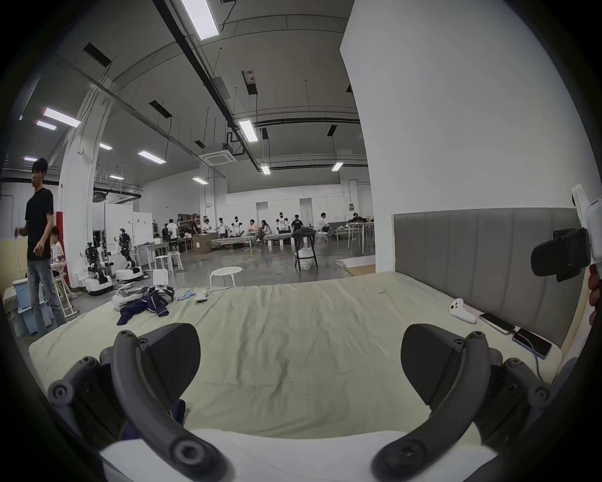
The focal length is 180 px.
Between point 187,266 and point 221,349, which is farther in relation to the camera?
point 187,266

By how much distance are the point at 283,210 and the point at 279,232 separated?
91.3 cm

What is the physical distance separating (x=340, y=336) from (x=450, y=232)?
0.63 metres

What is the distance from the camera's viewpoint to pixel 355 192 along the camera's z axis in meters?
7.33

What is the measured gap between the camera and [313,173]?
744.3cm

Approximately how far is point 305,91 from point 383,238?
5.71m

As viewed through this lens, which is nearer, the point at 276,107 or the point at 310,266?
the point at 310,266

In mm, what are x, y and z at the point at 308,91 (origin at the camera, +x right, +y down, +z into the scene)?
(245, -4852, 4431)

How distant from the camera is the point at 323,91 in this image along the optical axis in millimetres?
4453

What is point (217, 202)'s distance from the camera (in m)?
7.24

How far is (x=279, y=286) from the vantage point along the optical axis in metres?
1.03

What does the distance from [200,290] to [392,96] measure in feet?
6.04

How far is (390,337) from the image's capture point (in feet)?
1.46

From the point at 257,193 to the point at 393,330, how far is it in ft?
24.57

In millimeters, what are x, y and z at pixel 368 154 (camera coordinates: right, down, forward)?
(625, -811, 1462)

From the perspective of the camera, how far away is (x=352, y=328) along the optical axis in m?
0.54

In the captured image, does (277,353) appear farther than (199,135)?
No

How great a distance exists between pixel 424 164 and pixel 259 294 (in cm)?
115.3

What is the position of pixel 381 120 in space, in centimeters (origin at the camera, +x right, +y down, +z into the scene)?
(62.5, -94.9, 109.5)

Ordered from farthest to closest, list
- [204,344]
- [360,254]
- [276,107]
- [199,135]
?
[199,135] → [276,107] → [360,254] → [204,344]

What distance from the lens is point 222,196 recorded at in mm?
7240

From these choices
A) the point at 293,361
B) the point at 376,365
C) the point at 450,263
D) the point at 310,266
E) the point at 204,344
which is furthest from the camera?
the point at 310,266

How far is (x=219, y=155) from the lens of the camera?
191.21 inches
